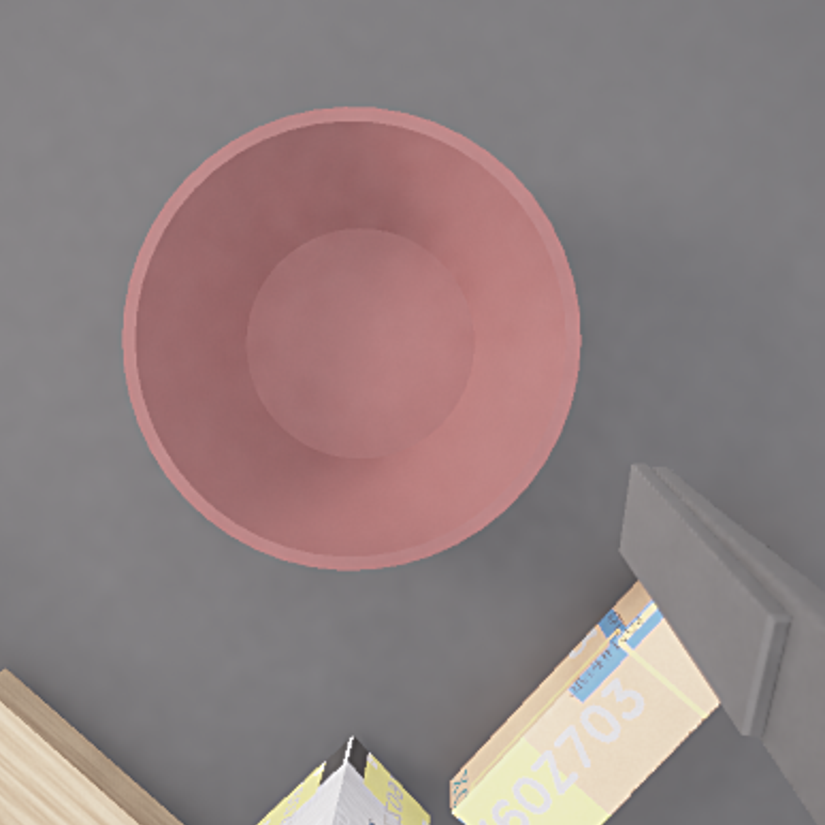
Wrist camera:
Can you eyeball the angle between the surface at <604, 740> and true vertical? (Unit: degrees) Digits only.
90
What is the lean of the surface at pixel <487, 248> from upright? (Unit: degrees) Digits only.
34
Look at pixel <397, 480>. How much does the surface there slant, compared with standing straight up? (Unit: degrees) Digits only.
35
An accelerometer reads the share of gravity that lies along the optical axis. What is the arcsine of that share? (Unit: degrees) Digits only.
85
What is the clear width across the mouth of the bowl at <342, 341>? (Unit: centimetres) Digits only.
8.3
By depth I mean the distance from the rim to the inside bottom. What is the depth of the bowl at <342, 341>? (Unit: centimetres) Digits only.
2.4
